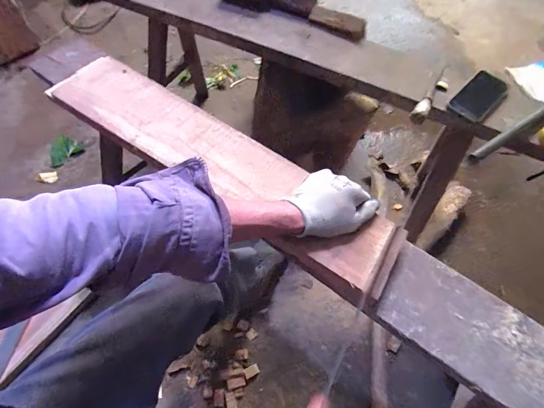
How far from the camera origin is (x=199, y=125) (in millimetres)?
552

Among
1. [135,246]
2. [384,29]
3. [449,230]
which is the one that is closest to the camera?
[135,246]

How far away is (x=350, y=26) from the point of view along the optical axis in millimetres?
750

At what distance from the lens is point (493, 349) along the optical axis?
418 millimetres

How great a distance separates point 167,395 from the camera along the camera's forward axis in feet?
2.491

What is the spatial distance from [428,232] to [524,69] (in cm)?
113.3

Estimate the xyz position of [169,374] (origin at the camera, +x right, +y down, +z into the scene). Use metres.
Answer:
(-0.256, 0.425, 0.780)

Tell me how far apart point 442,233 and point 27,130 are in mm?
1561

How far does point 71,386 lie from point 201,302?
0.571 feet

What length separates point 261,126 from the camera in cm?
99.0

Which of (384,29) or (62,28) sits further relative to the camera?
(384,29)

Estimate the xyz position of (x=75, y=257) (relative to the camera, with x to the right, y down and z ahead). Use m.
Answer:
(-0.162, 0.044, 0.258)

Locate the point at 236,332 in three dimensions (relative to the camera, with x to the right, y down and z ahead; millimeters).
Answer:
(-95, 345, 838)

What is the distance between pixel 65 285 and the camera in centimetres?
26.0

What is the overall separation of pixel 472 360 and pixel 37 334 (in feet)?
3.104

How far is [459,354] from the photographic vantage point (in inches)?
16.15

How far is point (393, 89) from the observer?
70.5 centimetres

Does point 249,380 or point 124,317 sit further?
point 249,380

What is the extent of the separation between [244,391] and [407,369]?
0.424m

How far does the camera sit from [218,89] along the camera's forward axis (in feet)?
4.472

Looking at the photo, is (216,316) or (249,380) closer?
(216,316)

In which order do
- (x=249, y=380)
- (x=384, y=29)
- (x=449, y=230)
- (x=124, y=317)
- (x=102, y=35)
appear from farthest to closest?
1. (x=384, y=29)
2. (x=102, y=35)
3. (x=449, y=230)
4. (x=249, y=380)
5. (x=124, y=317)

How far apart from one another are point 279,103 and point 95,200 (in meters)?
0.706
